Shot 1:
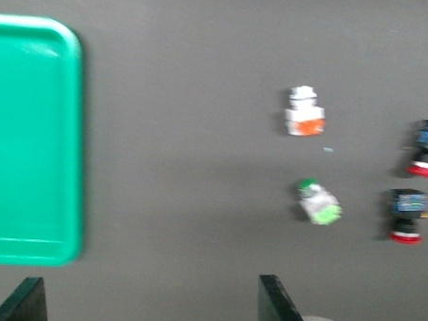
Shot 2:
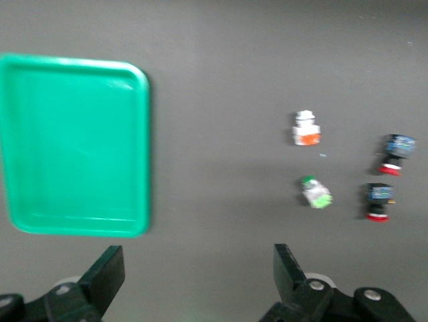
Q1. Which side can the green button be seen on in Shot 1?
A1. Right

